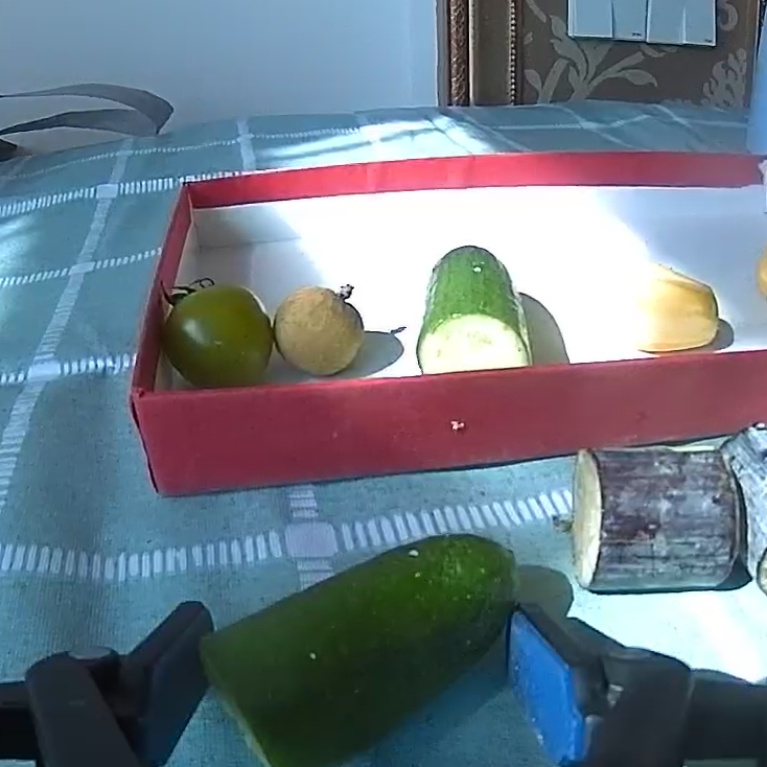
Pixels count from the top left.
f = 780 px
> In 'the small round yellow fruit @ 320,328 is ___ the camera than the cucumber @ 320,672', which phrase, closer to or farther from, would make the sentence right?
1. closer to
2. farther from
2
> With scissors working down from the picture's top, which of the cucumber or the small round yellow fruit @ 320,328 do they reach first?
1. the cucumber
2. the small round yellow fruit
2
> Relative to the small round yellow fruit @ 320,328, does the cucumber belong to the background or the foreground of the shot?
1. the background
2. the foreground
2
